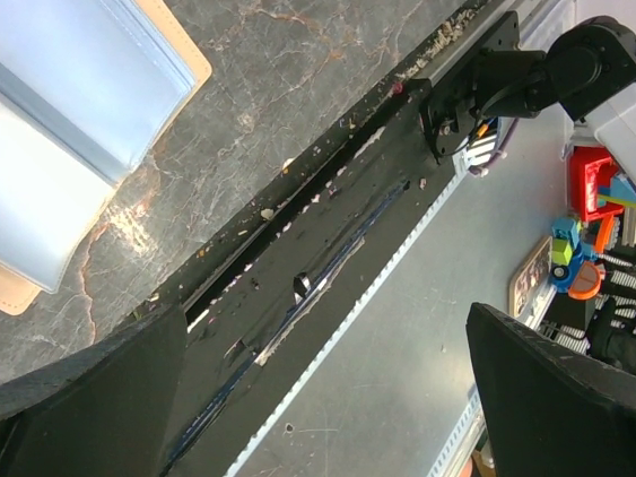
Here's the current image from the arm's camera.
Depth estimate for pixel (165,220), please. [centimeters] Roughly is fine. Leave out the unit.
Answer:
28
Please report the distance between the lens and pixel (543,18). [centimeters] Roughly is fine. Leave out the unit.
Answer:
60
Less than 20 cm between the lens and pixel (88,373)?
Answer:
Yes.
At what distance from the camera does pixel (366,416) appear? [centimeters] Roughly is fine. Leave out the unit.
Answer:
48
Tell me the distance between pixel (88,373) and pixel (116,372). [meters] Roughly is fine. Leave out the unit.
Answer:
0.01
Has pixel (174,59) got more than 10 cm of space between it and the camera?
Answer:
Yes.
